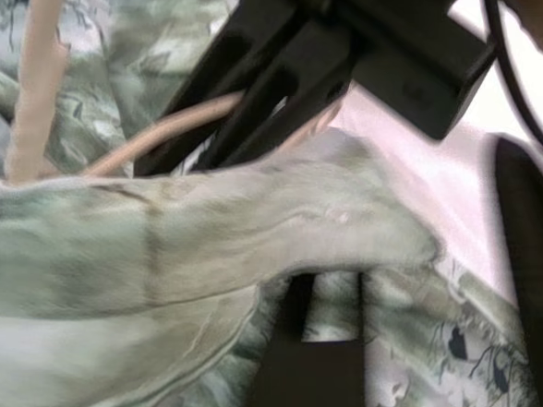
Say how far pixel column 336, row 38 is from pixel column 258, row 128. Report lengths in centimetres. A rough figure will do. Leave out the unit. 3
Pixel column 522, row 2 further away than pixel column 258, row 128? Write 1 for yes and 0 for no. 1
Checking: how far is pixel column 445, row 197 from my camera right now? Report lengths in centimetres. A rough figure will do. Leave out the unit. 42
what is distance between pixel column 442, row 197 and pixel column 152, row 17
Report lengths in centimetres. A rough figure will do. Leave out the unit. 24
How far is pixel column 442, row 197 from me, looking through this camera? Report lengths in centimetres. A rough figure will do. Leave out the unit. 42
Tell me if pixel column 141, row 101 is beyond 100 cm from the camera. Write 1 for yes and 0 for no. 0
